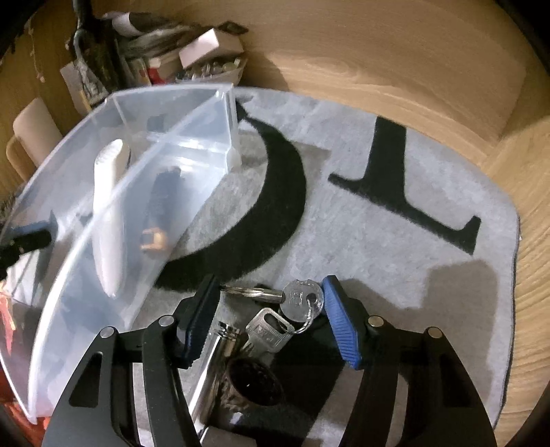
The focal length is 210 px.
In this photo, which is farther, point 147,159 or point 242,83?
point 242,83

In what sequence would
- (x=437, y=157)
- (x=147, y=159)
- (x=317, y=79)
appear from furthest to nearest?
(x=317, y=79)
(x=437, y=157)
(x=147, y=159)

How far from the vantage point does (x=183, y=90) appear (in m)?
0.130

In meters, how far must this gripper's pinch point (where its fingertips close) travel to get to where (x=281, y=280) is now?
0.008

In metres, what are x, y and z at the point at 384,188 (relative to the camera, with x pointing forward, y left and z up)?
(0.167, -0.102, 0.035)

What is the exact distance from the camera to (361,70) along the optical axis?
0.710ft

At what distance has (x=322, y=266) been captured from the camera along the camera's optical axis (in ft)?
0.443

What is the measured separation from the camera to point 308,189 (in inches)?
6.60

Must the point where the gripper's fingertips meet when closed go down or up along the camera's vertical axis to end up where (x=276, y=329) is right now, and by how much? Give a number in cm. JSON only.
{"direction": "down", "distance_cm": 2.3}

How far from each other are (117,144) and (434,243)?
0.299m

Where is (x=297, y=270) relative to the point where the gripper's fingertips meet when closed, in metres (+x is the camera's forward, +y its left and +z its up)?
(0.005, -0.016, 0.010)

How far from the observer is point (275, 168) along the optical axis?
180 millimetres

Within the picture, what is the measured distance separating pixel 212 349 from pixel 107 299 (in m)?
0.065

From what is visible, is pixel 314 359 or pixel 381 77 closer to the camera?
pixel 314 359

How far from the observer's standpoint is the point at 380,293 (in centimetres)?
12.3

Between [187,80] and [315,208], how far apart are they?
0.835 ft

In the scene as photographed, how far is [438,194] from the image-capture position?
0.534 ft

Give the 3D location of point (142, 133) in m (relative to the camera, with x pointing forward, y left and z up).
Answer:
(0.194, 0.145, 0.108)

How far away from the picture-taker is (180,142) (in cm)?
10.6

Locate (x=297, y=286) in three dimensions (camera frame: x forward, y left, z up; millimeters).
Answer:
(116, -16, -33)

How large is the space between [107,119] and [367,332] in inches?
11.20

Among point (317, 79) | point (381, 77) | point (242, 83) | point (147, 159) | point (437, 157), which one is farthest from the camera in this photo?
point (242, 83)

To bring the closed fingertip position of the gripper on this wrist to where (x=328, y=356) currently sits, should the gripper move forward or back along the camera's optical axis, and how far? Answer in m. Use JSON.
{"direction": "back", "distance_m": 0.024}

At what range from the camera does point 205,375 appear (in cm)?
9.0

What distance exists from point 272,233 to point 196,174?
67 millimetres

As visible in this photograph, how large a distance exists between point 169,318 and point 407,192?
203 mm
